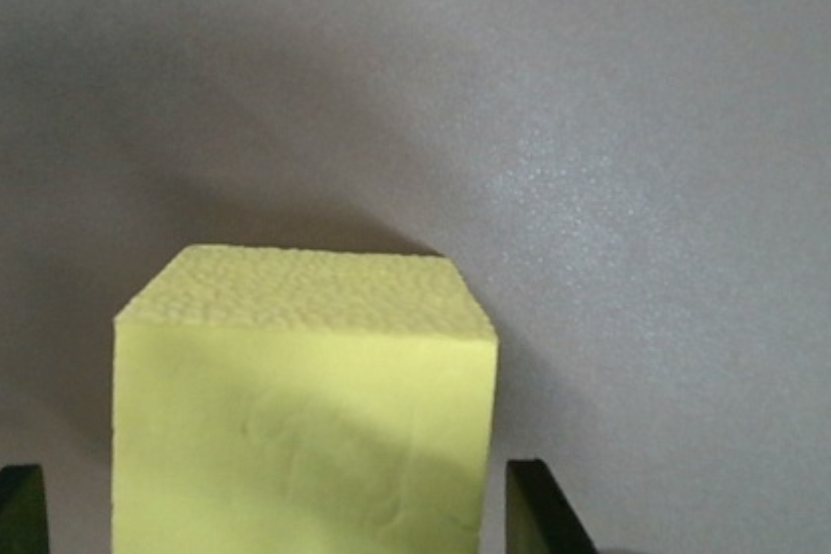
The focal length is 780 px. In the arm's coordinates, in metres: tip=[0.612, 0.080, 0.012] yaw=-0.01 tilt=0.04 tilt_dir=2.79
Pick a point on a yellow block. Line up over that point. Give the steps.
Yellow block: at (305, 395)
Going straight down, the gripper lands at: (278, 472)
Error right in the image ~ 0.009 m
Error up in the image ~ 0.033 m
Image right, in the arm's axes = (cos(yaw), sin(yaw)) = (cos(-0.01), sin(-0.01)) = (1.000, -0.010)
Image up, in the arm's axes = (-sin(yaw), cos(yaw)) = (0.010, 1.000)
Move = error right * image right + error up * image up = 0.009 * (1.000, -0.010) + 0.033 * (0.010, 1.000) = (0.009, 0.033) m
Goal = tip + move = (0.612, 0.080) + (0.009, 0.033) = (0.621, 0.113) m
Length of the move = sqrt(0.009**2 + 0.033**2) = 0.034 m
Lined up already (within 0.02 m)? 0.034 >= 0.02, so no
